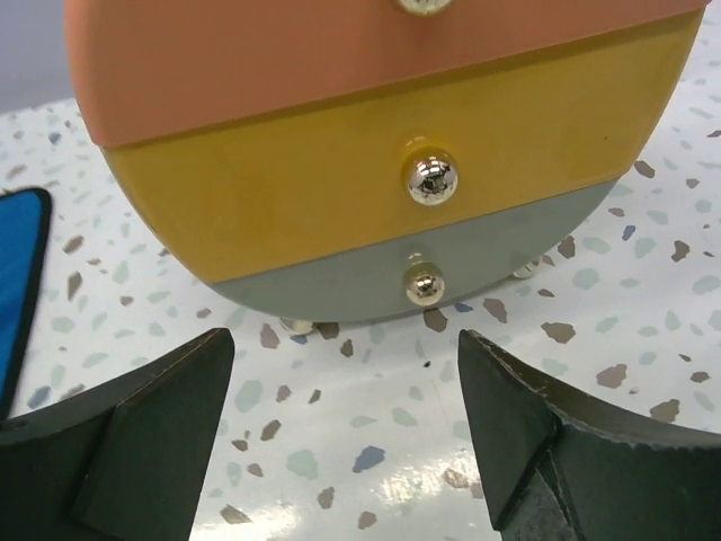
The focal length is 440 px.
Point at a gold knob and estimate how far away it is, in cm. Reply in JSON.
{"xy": [424, 281], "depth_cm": 23.0}
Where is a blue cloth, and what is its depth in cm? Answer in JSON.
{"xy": [26, 211], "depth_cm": 39.2}
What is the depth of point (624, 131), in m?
0.192
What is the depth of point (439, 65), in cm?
14.7
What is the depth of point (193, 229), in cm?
17.9
